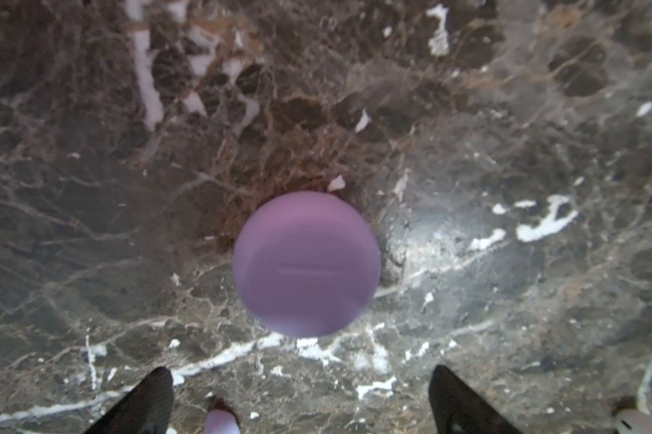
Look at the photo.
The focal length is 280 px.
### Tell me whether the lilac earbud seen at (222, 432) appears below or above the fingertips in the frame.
below

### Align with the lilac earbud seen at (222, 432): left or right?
left

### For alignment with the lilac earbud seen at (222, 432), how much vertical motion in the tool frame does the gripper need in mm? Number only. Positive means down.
+49

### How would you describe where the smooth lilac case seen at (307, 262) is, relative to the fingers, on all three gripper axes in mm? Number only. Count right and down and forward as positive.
+2, -40, +9

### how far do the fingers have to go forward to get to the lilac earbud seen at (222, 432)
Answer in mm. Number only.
10

